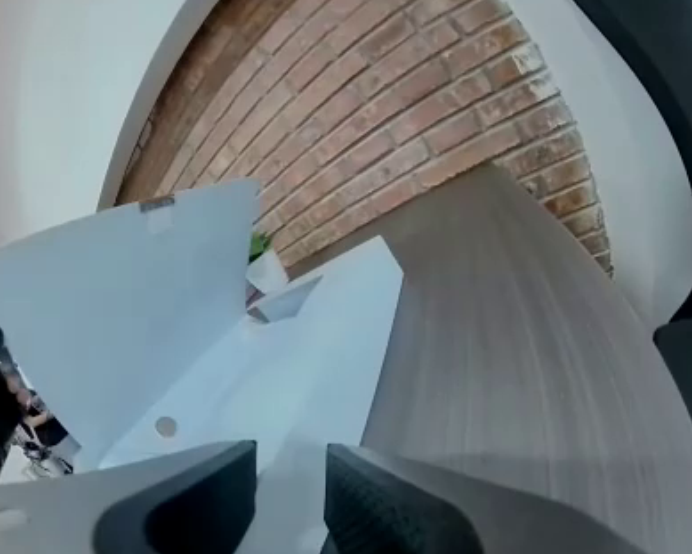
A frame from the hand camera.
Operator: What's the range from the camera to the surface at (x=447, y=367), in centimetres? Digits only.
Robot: 17.0
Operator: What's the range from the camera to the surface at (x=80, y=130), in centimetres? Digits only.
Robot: 61.8
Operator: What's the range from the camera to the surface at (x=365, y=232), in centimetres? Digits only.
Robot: 63.8
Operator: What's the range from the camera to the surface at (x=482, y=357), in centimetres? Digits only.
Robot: 16.0
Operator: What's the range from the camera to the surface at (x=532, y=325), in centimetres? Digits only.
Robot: 15.7
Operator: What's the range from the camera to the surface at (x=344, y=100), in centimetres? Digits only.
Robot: 56.0
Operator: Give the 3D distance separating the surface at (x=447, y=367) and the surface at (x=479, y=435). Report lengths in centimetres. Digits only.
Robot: 5.5
